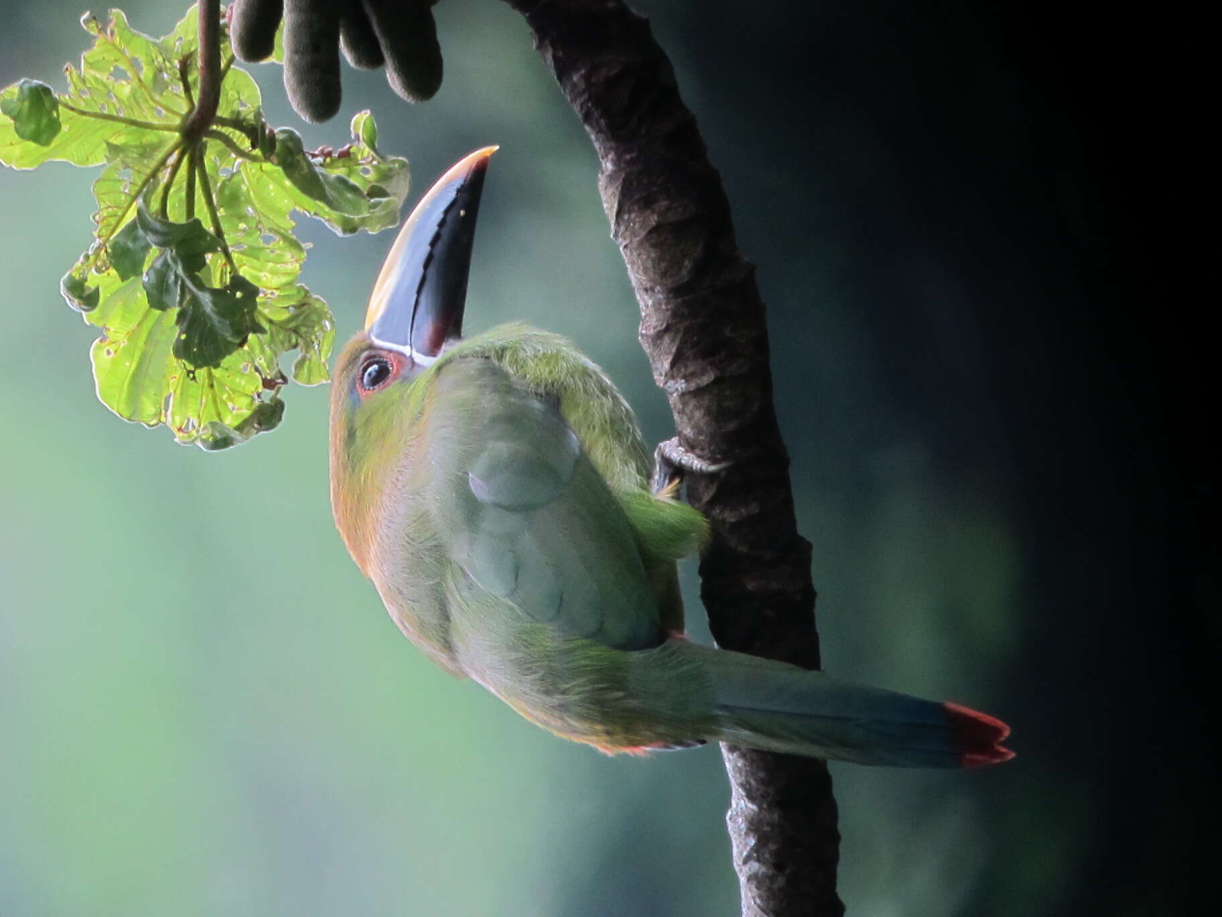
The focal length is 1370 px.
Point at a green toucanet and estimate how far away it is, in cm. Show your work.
Pixel: (561, 535)
Endpoints: (356, 339), (977, 764)
Apparent span = sqrt((977 - 356)^2 + (764 - 339)^2) = 753 px
Actual span ≈ 25.0 cm
Distance = focal length * actual span / apparent span = 1370 * 25.0 / 753 = 45.5 cm
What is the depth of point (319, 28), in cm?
44.1
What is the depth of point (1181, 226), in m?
0.492
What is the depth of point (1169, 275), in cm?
49.7
